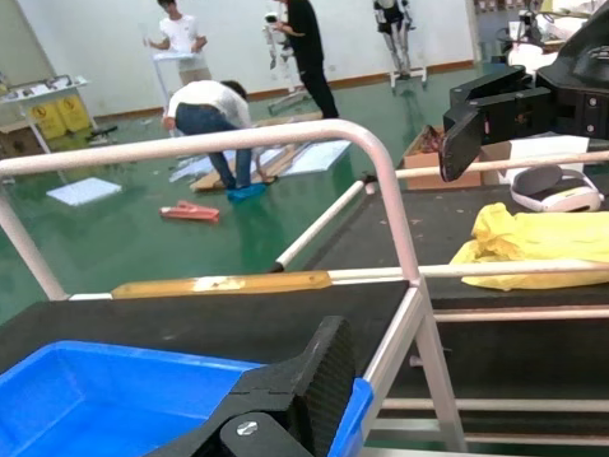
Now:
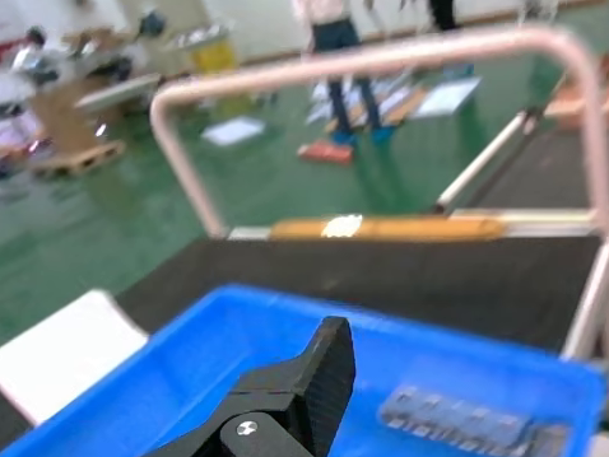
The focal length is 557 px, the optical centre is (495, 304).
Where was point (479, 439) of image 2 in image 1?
hidden
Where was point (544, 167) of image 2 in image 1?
[383, 225]
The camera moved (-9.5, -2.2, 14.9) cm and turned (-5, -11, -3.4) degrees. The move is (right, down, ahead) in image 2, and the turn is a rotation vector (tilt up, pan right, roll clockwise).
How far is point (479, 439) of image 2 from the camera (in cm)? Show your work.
Match in image 1: hidden, so can't triangulate
Depth ≈ 40.5 cm
